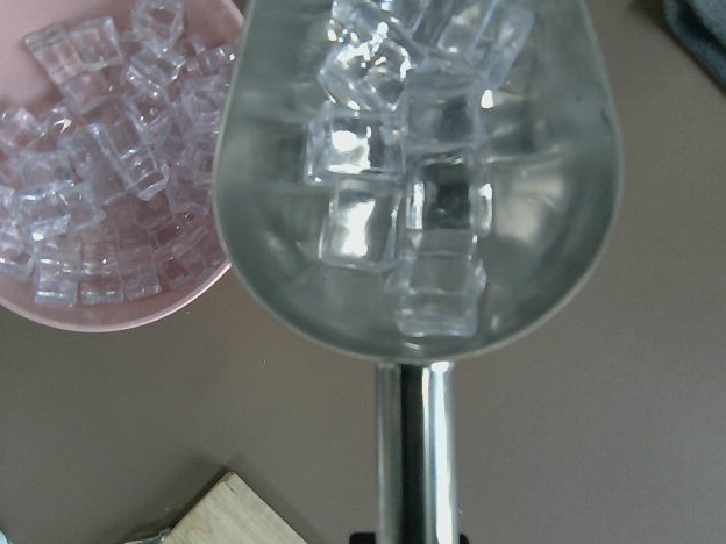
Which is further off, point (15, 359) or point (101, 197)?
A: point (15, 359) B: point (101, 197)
A
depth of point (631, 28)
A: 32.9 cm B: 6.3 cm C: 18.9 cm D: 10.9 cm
A
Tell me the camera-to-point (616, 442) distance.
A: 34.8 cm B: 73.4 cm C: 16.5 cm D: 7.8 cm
A
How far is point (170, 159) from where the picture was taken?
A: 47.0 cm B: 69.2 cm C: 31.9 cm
C
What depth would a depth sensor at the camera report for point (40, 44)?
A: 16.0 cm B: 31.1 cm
B
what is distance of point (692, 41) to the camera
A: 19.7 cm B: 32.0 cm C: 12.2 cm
B
